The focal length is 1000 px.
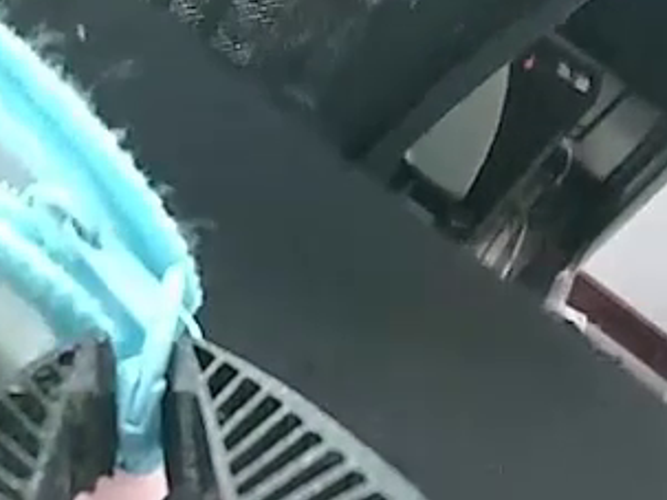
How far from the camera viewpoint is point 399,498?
0.10m

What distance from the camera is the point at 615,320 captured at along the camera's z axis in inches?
67.42

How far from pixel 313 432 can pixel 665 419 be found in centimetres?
40.2

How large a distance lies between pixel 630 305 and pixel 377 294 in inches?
53.41

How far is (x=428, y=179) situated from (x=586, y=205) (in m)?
1.01

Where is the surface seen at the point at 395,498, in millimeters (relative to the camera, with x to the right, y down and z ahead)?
(6, 24, 102)

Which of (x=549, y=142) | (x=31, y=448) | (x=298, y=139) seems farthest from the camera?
(x=549, y=142)

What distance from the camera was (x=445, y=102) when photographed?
20.25 inches

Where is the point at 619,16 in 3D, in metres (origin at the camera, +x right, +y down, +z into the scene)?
(0.412, -0.341, 1.506)

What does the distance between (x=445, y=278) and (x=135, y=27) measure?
19.1 centimetres

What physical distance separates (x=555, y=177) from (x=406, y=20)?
1.26 m

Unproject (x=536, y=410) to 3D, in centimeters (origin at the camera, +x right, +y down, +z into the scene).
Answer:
(8.3, 6.6, 43.8)

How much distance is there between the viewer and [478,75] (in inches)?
19.62

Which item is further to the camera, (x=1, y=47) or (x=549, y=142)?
(x=549, y=142)

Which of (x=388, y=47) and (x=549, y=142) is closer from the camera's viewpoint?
(x=388, y=47)

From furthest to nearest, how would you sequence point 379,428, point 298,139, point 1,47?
point 298,139
point 379,428
point 1,47

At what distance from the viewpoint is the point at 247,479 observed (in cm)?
10.5

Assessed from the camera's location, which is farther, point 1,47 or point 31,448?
point 1,47

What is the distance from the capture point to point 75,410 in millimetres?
116

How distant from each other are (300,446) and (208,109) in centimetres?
36.9

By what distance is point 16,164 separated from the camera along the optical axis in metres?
0.14

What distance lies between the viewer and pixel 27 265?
133 millimetres

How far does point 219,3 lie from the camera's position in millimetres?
536
